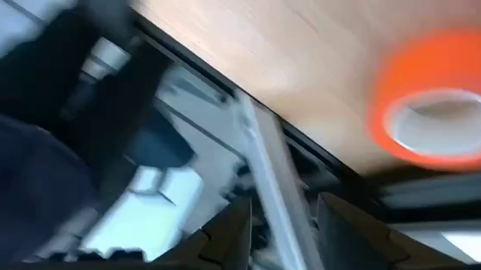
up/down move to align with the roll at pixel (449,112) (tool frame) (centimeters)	up by 2.8
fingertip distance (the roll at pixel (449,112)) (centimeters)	9.8
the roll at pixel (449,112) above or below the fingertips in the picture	above
